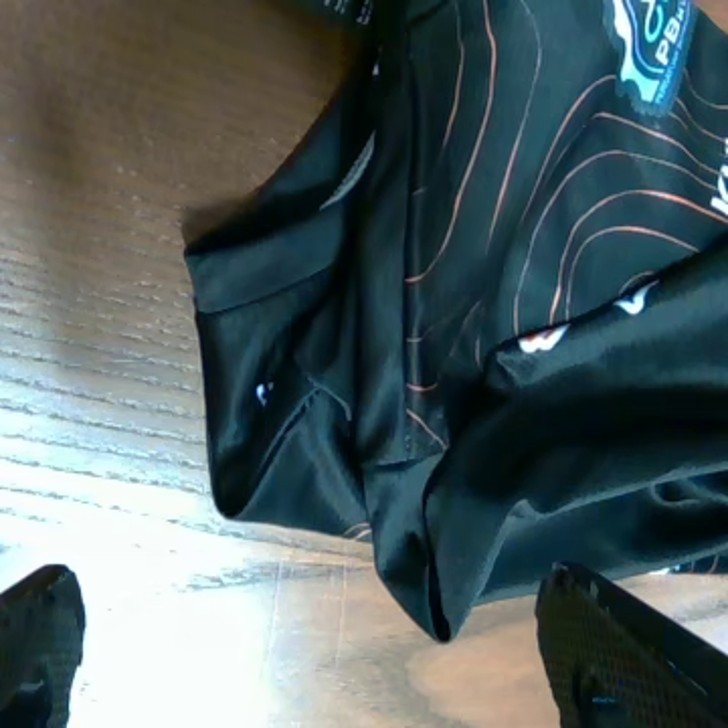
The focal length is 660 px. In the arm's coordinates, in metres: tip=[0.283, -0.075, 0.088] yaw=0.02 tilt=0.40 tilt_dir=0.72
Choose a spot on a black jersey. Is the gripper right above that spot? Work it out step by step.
Black jersey: at (575, 304)
Going straight down, the gripper lands at: (204, 420)
Error right in the image ≈ 0.113 m
Error up in the image ≈ 0.031 m
Image right, in the arm's axes = (cos(yaw), sin(yaw)) = (cos(0.02), sin(0.02)) = (1.000, 0.020)
Image up, in the arm's axes = (-sin(yaw), cos(yaw)) = (-0.020, 1.000)
Move = error right * image right + error up * image up = 0.113 * (1.000, 0.020) + 0.031 * (-0.020, 1.000) = (0.112, 0.033) m
New position = tip + move = (0.283, -0.075) + (0.112, 0.033) = (0.395, -0.042) m
Length of the move = sqrt(0.112^2 + 0.033^2) = 0.117 m
Lined up (within 0.02 m)? 0.117 >= 0.02, so no
